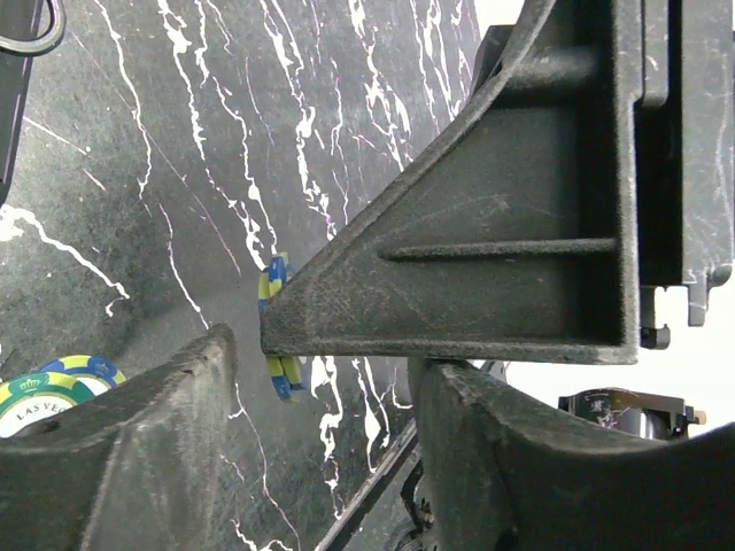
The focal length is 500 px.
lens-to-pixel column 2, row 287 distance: 14 centimetres
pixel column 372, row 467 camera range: 29 centimetres
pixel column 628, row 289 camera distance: 10 centimetres
